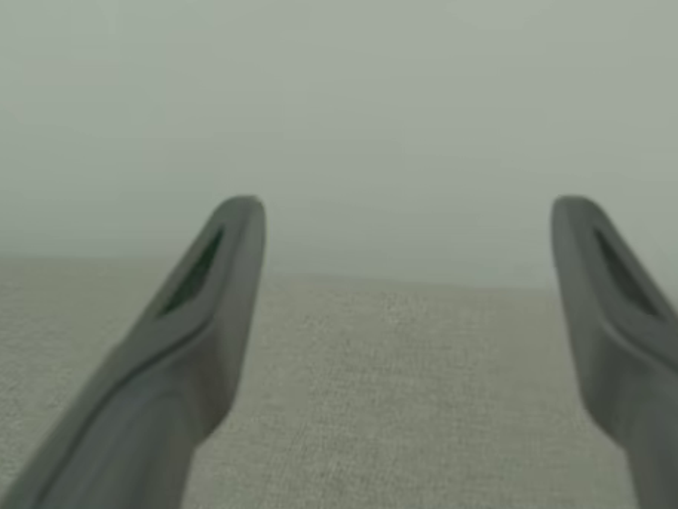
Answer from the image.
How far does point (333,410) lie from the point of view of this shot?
355 mm
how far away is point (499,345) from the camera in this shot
403 mm
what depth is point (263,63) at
623 mm
